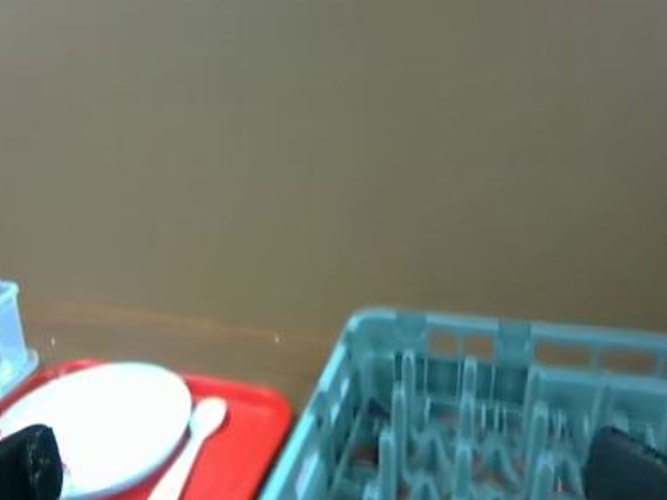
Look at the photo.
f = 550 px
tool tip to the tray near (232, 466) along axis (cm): 29.0
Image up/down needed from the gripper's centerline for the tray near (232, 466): down
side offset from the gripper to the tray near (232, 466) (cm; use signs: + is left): 8.2
